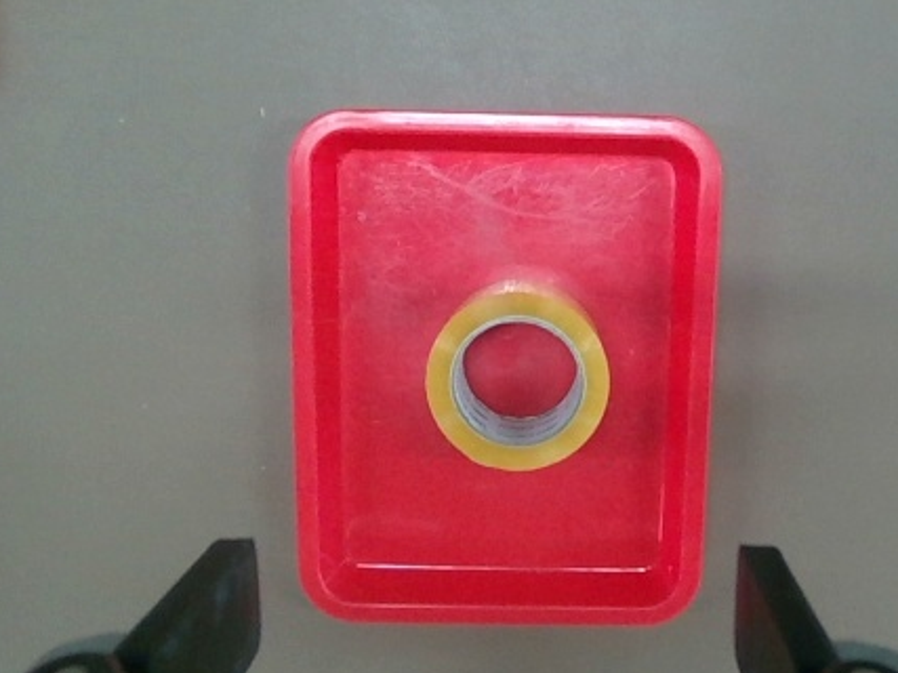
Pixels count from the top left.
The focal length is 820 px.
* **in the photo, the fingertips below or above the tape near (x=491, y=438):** Below.
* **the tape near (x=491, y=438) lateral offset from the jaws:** Left by 2.8 cm.
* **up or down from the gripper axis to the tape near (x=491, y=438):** Down.
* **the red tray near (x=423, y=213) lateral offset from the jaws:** Left by 7.3 cm.
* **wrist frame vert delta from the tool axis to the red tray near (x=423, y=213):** Up by 5.2 cm.
